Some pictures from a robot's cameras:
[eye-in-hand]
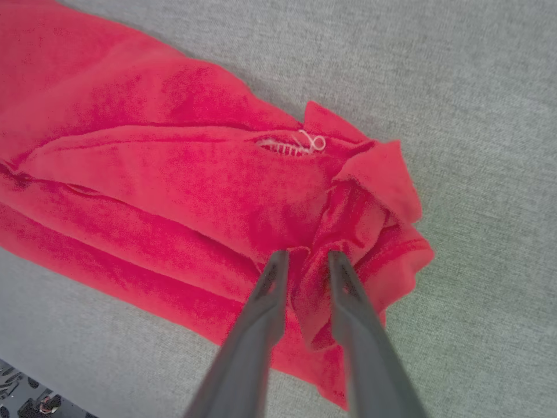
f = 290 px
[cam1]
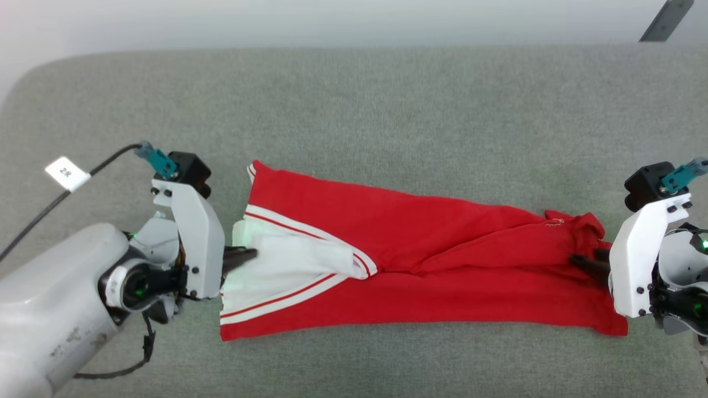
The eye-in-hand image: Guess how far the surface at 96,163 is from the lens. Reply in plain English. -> 134 millimetres or so.
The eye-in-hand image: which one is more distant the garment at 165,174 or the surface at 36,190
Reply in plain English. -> The surface at 36,190 is further away.
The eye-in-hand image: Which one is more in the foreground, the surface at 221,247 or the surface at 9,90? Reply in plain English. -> The surface at 221,247, by the look of it.
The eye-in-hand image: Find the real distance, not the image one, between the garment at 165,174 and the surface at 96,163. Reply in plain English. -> Somewhere around 36 millimetres.
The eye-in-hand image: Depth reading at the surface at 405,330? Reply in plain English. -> 127 millimetres, roughly.
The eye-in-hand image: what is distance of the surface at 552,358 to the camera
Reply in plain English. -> The depth is 112 millimetres.
